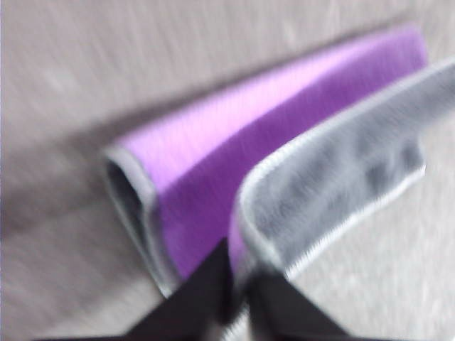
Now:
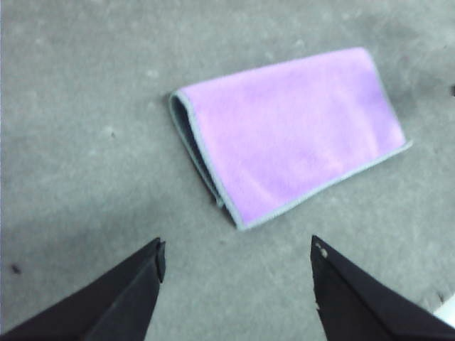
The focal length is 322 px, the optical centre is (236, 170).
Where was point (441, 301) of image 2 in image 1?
out of view
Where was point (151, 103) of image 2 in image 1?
[58, 157]
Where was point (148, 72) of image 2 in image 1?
[49, 76]
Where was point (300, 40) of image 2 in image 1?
[331, 1]
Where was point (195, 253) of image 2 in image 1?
out of view
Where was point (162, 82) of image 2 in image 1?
[83, 99]
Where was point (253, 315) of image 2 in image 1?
out of view
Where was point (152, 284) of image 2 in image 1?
on the gripper
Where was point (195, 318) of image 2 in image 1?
out of view
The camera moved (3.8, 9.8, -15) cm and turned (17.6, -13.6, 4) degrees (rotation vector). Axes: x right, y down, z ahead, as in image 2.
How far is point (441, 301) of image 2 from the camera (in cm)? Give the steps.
In image 1: out of view, so can't triangulate
Depth ≈ 31.5 cm
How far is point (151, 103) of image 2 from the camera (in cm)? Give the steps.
In image 1: (58, 157)
Lens distortion: small
With the camera's turn undone = (58, 157) rotated by (-17.6, 13.6, -4) degrees = (146, 264)
Parallax in y = 264 - 103 = 161 px
Pixels from centre = 264 - 170 = 94 px
Depth = (focal length × move down - pixels from centre × move ahead) / parallax = (322 × 9.8 - 94 × (-15)) / 161 = (3155.6 - (-1410)) / 161 = 4565.6 / 161 = 28.4 cm
